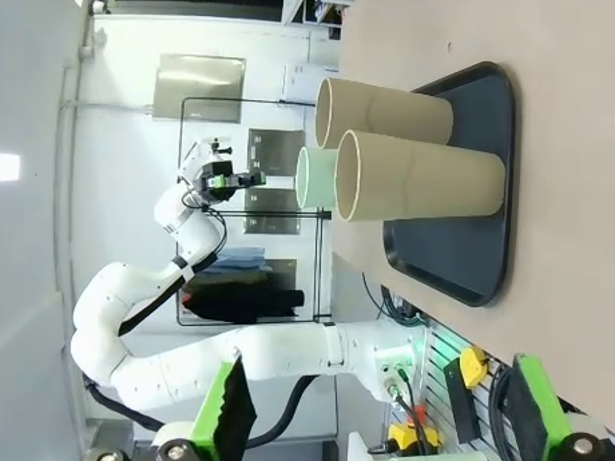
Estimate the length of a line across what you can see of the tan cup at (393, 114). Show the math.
Physical span ≈ 17.0 cm
Edges: (316, 114), (452, 114)
Span in the image = 452 - 316 = 136 px
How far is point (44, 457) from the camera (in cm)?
294.8
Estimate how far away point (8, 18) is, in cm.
232.0
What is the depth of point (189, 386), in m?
0.92
